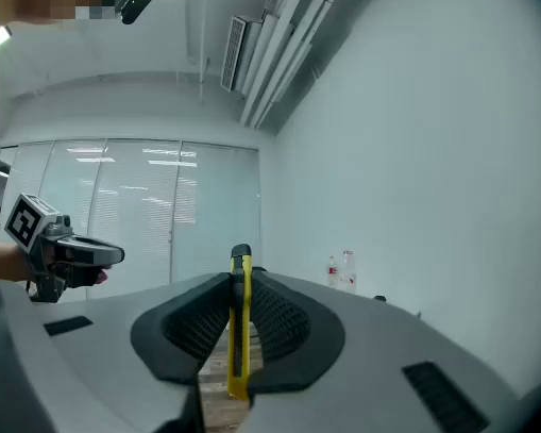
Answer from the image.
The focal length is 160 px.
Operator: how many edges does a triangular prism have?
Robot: 9
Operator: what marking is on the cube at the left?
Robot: It has a black and white square fiducial-style marker on it.
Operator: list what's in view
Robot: A yellow and black tool held in gripper jaws, a hand-held device with a marker on it, clear bottles, a glass partition with blinds, white walls and ceiling pipes.
Operator: How far into the scene is the surface at (x=129, y=244), counting from the camera? Give it in centimeters. Round it. Return JSON.
Robot: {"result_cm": 150}
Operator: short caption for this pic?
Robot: Gripper holding a yellow tool in a white room
Operator: Compute the depth of the slim yellow utility knife at (x=239, y=334) in camera coordinates. Give it in centimeters. Round it. Return JSON.
Robot: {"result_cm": 10}
